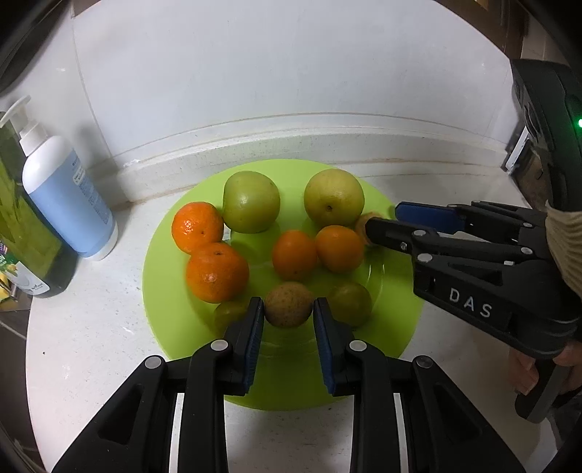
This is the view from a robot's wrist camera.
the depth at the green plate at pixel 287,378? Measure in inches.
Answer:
It's 4.5 in away.
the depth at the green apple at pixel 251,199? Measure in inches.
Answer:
It's 6.2 in away.
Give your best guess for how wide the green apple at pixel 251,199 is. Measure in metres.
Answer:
0.044 m or so.
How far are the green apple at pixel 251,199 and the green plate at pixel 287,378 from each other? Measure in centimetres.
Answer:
Around 12.2 cm, point to point.
